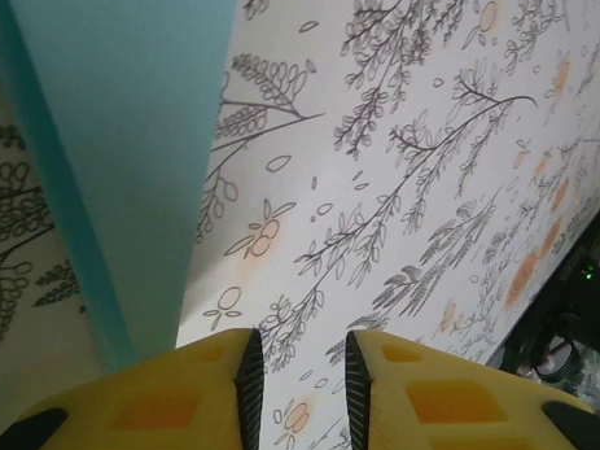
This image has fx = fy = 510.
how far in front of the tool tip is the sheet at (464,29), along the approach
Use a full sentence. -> The sheet at (464,29) lies ahead of the gripper tips, along the gripper axis, by 7.3 cm.
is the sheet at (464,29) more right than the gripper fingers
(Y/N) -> Y.
